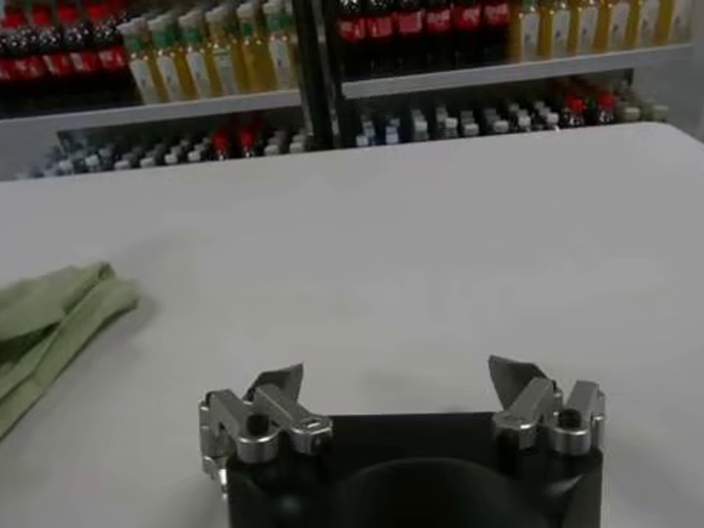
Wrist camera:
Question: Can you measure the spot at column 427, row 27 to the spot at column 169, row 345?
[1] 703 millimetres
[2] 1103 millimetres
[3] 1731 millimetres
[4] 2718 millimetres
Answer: 2

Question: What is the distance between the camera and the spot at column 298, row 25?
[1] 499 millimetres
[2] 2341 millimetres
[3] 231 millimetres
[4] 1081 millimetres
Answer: 4

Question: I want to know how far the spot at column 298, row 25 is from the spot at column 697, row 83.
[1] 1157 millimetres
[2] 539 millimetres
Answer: 1

